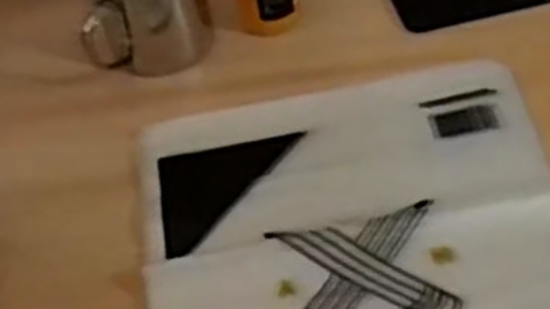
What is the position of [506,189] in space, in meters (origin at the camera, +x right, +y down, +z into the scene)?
(0.159, 0.025, 0.687)

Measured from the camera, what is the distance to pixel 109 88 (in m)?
0.797

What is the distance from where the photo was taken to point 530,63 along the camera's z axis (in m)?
0.776

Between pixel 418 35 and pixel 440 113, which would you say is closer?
pixel 440 113

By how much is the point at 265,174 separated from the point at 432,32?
198 mm

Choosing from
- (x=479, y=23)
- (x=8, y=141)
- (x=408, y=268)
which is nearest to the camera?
(x=408, y=268)

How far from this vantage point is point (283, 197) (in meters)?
0.712

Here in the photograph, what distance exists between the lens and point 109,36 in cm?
79.6

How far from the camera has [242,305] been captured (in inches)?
25.70

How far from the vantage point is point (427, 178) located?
2.316 feet

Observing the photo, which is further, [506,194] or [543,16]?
[543,16]

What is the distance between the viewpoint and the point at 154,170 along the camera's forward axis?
746 millimetres

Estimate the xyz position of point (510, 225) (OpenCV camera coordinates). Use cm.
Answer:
(15.5, 4.8, 65.9)

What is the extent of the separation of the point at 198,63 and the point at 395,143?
191 mm

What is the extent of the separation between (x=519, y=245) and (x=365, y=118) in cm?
16.7

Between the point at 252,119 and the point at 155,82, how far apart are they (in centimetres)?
9.1

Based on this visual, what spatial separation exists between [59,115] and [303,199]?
19.4 cm

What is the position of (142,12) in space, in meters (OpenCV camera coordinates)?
(-0.101, -0.110, 0.795)

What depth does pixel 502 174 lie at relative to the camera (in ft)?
2.284

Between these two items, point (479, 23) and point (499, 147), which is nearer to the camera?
point (499, 147)

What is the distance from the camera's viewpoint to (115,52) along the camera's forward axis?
31.62 inches

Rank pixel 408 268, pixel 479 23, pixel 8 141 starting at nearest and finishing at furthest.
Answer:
pixel 408 268, pixel 8 141, pixel 479 23

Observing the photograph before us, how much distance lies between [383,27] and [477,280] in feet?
0.903
